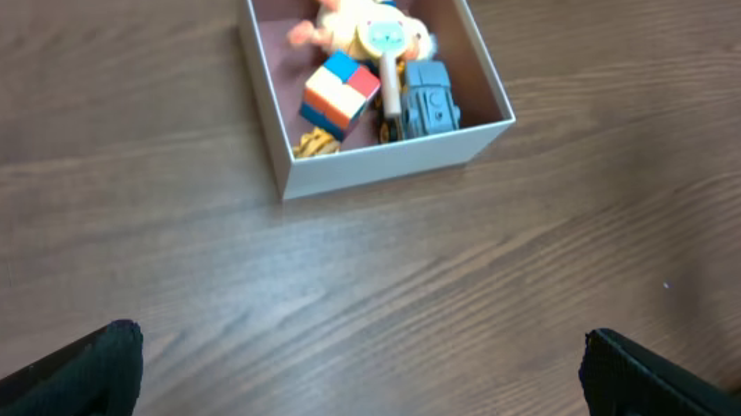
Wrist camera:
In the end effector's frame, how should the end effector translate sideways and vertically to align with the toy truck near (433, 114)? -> You'd move 5.8 centimeters right and 4.2 centimeters down.
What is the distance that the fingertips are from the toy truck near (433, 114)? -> 30.4 centimeters from the fingertips.
